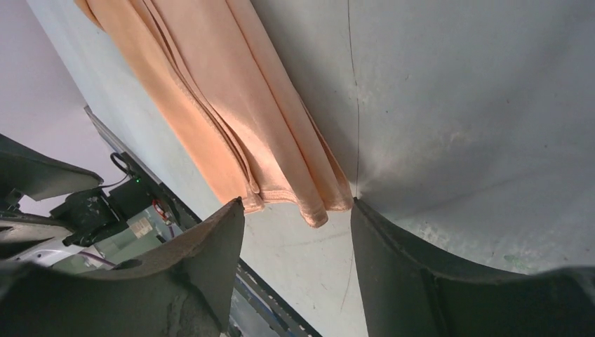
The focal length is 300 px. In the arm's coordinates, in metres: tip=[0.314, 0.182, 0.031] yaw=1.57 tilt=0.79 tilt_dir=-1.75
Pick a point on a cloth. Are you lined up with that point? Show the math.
Cloth: at (195, 45)
Where the gripper would land if it went straight down: (324, 181)
Gap right in the picture ≈ -0.083 m
Gap up in the picture ≈ 0.052 m
Picture right, in the arm's axes = (cos(yaw), sin(yaw)) = (cos(1.57), sin(1.57)) = (0.001, 1.000)
Picture up, in the arm's axes = (-sin(yaw), cos(yaw)) = (-1.000, 0.001)
Move = gap right × picture right + gap up × picture up = -0.083 × (0.001, 1.000) + 0.052 × (-1.000, 0.001) = (-0.052, -0.083) m
New position = tip + move = (0.314, 0.182) + (-0.052, -0.083) = (0.262, 0.099) m
Length of the move = √((-0.052)² + (-0.083)²) = 0.098 m
Lined up (within 0.02 m)? 0.098 ≥ 0.02, so no
